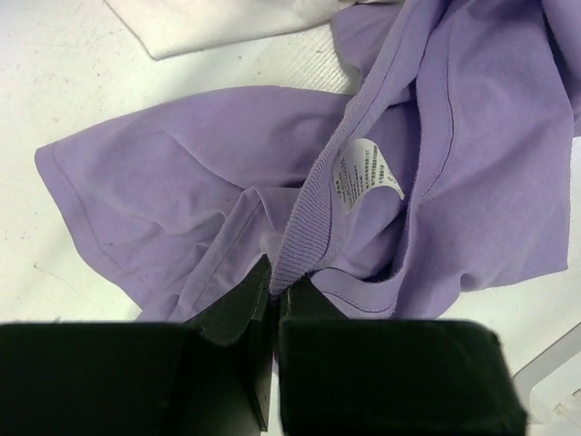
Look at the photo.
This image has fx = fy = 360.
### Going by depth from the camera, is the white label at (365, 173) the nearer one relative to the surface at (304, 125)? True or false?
true

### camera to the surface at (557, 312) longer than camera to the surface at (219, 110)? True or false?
true

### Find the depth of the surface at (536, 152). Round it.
approximately 20 cm

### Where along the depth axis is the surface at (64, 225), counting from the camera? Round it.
approximately 29 cm

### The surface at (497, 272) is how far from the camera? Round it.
approximately 18 cm

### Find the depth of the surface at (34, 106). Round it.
approximately 27 cm

